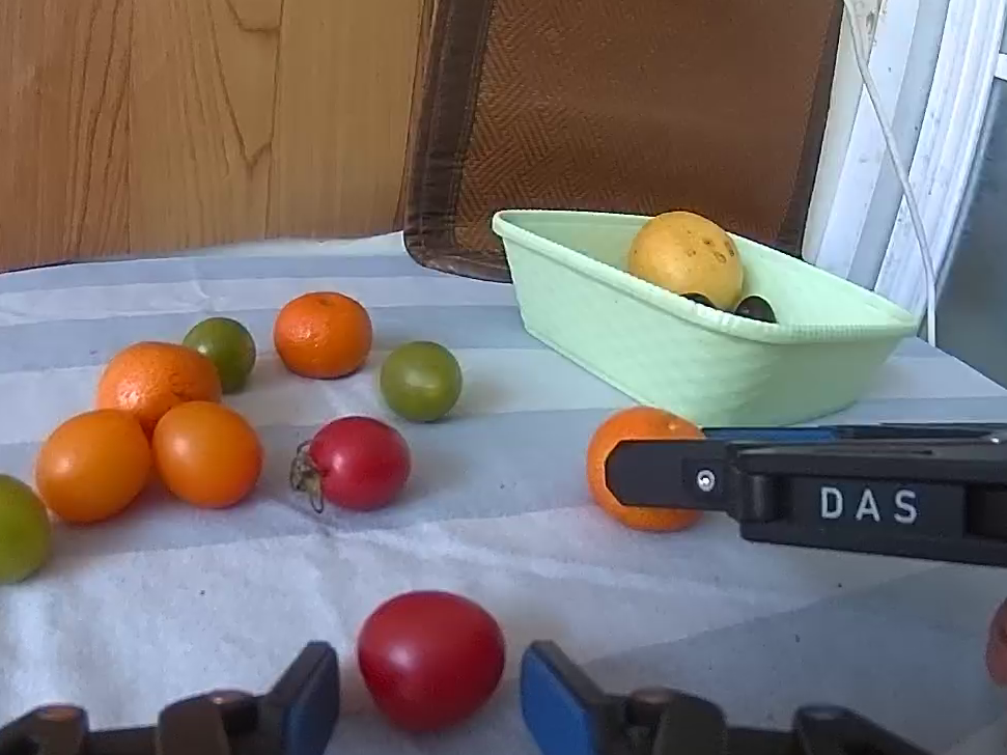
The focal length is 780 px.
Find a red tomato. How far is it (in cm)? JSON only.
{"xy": [430, 655], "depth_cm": 14.4}
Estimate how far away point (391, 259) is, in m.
0.481
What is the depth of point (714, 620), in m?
0.203
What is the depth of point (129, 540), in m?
0.198
